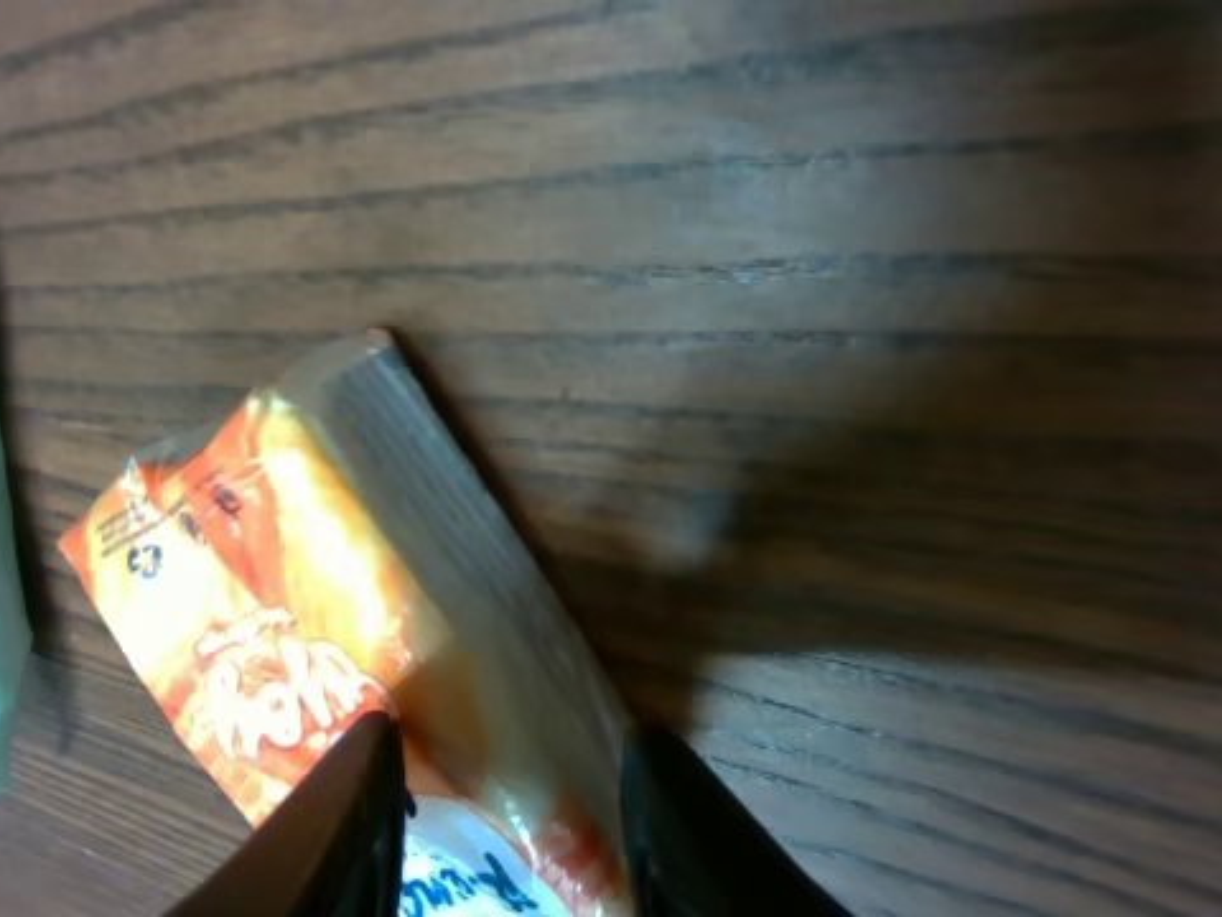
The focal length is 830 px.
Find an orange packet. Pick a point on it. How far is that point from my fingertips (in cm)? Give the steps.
Where the fingertips would meet: at (520, 758), depth ≈ 9.5 cm
Orange packet: at (316, 587), depth ≈ 9.4 cm
Forward = object depth − fingertip depth = 9.4 − 9.5 = -0.1 cm
Right of the fingertips ≈ -2.3 cm
Down from the fingertips ≈ -2.0 cm
Straight-line distance = √(forward² + right² + down²) = √((-0.1)² + (-2.3)² + (-2.0)²) = 3.0 cm
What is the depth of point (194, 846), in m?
0.178
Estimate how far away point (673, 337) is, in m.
0.091
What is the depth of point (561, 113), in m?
0.086
